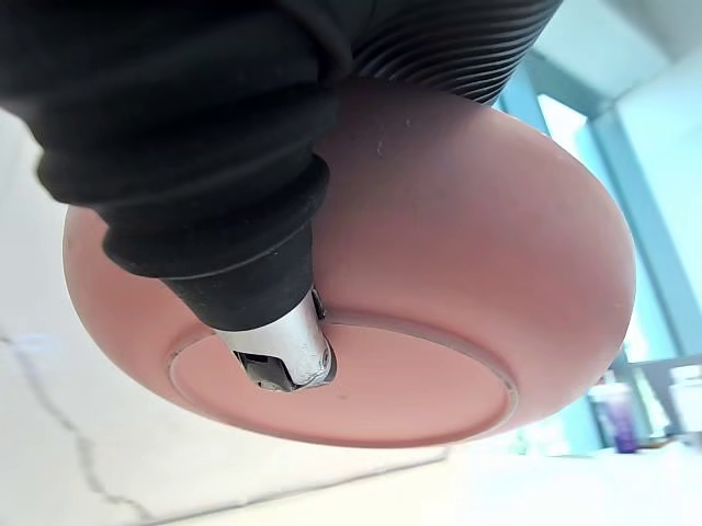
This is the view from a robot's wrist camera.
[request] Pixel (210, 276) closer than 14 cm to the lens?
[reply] Yes.
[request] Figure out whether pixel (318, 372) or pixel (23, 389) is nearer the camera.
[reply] Pixel (318, 372).
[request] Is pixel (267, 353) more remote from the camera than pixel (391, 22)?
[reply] Yes.
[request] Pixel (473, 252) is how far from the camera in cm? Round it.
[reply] About 8 cm.
